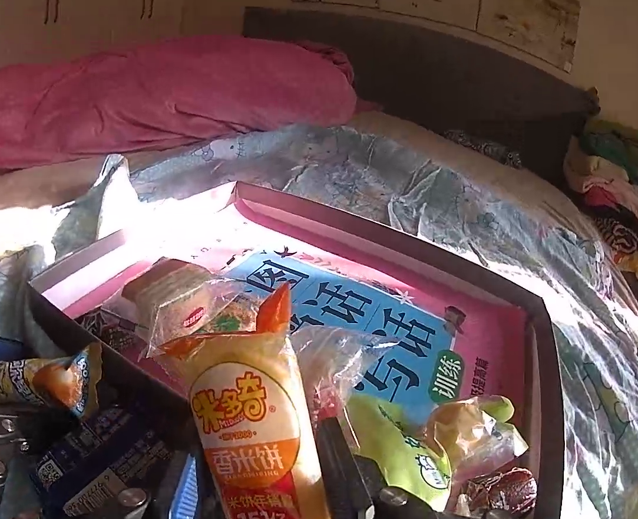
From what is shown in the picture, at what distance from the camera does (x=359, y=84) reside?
194.1cm

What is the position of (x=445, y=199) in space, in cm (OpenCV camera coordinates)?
(19.2, -9.6, 52.5)

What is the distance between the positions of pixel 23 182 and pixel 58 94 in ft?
0.730

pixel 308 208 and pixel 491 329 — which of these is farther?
pixel 308 208

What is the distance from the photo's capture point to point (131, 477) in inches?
3.98

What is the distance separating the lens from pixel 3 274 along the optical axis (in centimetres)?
19.6

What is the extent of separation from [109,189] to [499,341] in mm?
349

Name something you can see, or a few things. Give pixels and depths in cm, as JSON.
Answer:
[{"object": "orange rice-cracker pack", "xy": [262, 441], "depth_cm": 8.5}, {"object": "pink pillow", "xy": [150, 93], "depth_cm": 57.3}]

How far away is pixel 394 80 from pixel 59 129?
1802mm

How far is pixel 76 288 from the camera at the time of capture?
0.200 meters

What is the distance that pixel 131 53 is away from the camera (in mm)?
601

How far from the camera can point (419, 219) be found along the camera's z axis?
1.447 ft

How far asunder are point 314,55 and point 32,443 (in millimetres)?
1041

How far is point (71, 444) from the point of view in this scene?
0.346 feet

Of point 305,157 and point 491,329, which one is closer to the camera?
point 491,329

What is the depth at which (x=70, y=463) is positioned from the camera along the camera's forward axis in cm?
9.9

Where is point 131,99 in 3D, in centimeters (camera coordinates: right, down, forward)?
(-31.6, -30.8, 54.7)
